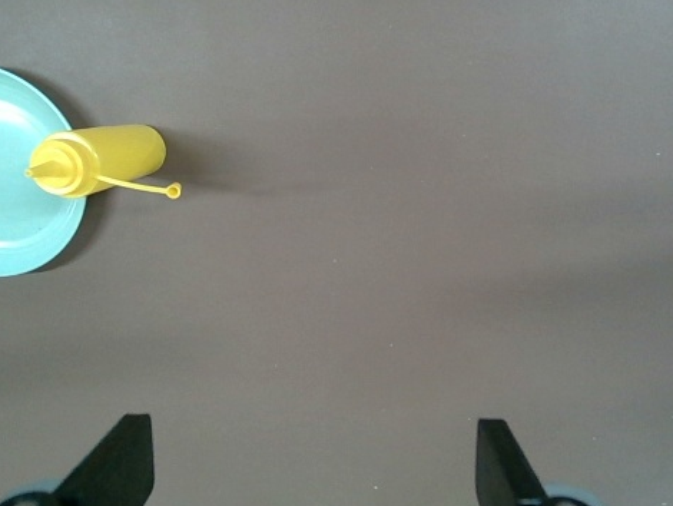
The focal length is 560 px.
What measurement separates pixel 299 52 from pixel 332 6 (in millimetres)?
49

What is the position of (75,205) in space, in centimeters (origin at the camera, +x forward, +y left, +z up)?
(52.8, 24.6, 4.5)

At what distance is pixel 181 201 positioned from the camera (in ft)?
1.769

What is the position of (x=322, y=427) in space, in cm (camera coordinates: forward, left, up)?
(60.0, 1.4, -18.6)

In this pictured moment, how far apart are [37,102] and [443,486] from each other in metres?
0.562

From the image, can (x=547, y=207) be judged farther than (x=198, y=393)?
No

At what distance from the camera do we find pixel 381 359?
574 millimetres

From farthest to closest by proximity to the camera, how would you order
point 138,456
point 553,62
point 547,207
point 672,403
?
point 672,403 → point 547,207 → point 553,62 → point 138,456

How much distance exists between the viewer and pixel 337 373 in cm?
58.2

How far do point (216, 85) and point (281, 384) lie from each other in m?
0.307

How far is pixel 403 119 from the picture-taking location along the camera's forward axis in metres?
0.507

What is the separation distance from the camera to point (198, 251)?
553mm

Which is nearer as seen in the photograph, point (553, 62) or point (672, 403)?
point (553, 62)

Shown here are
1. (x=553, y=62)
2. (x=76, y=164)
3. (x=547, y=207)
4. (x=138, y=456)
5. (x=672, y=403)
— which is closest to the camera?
(x=138, y=456)

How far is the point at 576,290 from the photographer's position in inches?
21.43

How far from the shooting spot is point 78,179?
386mm

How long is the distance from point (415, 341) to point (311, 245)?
145 mm

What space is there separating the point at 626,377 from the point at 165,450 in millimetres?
497

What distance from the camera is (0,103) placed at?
513 mm

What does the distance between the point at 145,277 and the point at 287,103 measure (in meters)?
0.224

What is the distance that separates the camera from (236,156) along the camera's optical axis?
52.4 cm

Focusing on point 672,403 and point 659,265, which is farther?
point 672,403

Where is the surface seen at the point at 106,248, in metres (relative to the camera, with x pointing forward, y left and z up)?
(0.557, 0.228, 0.005)
